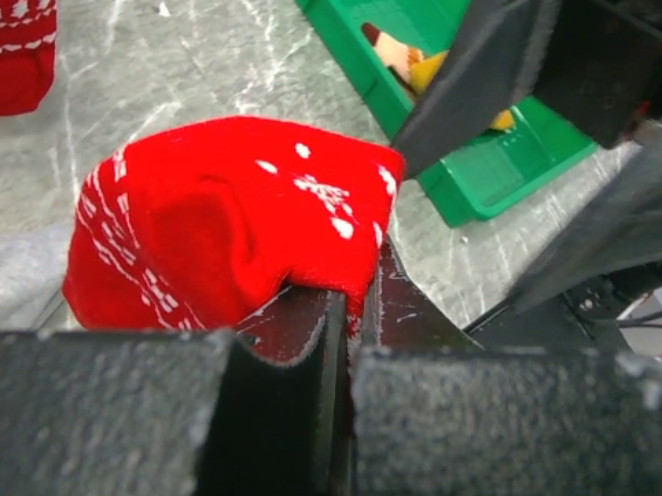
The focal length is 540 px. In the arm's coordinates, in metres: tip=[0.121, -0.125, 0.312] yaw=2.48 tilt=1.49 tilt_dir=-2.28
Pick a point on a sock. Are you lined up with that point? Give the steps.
Sock: at (214, 212)
Going straight down, the gripper lands at: (182, 418)
Error right in the image ≈ -0.044 m, ignoring height (the point only appears right of the landing spot because of the viewpoint)
Error up in the image ≈ -0.014 m, ignoring height (the point only appears above the landing spot because of the viewpoint)
Image right, in the arm's axes = (cos(yaw), sin(yaw)) = (cos(2.48), sin(2.48)) = (-0.789, 0.614)
Image up, in the arm's axes = (-sin(yaw), cos(yaw)) = (-0.614, -0.789)
Move = error right × image right + error up × image up = -0.044 × (-0.789, 0.614) + (-0.014) × (-0.614, -0.789) = (0.043, -0.016) m
Goal = tip + move = (0.121, -0.125) + (0.043, -0.016) = (0.164, -0.141) m
Distance to move = √(0.043² + (-0.016)²) = 0.046 m
Lined up (within 0.02 m)? 0.046 ≥ 0.02, so no
